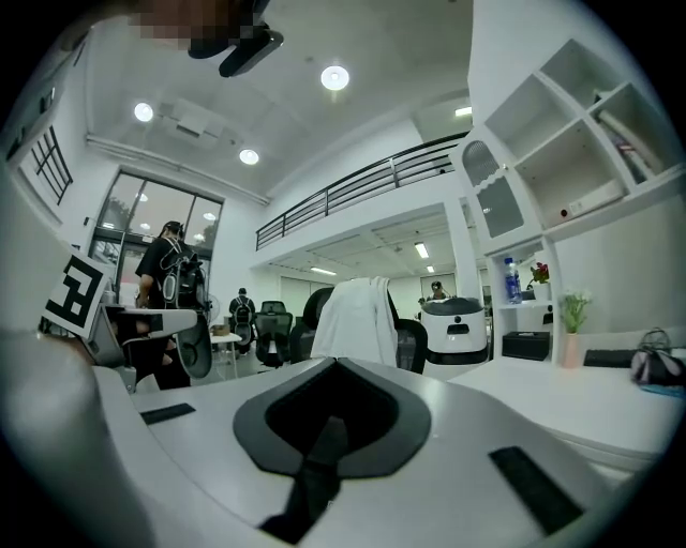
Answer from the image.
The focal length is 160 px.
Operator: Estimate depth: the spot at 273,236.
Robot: About 4.33 metres.
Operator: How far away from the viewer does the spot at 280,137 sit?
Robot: About 3.40 metres.
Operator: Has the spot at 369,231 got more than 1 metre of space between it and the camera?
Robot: Yes.
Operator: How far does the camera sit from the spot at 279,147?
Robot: About 3.69 metres.
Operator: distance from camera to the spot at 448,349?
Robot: About 1.05 metres.
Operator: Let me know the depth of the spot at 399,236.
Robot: About 3.52 metres.
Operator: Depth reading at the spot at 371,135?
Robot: About 3.04 metres.
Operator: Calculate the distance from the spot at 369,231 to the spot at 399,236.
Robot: About 0.90 metres.
